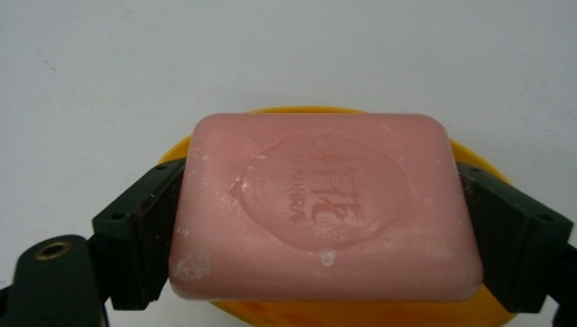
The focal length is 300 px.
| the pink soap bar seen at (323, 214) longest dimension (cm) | 7.3 |
